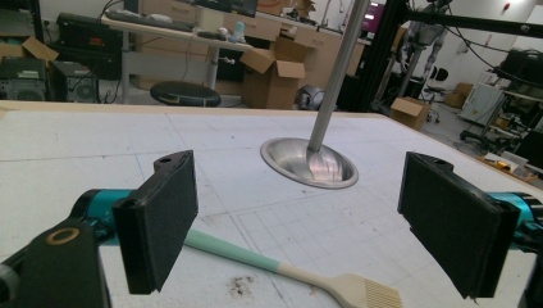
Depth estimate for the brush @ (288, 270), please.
8.9 inches

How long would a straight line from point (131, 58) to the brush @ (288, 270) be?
81.6 inches

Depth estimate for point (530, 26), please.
37.1 inches

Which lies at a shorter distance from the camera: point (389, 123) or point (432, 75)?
Point (389, 123)

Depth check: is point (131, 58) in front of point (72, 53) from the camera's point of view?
Yes

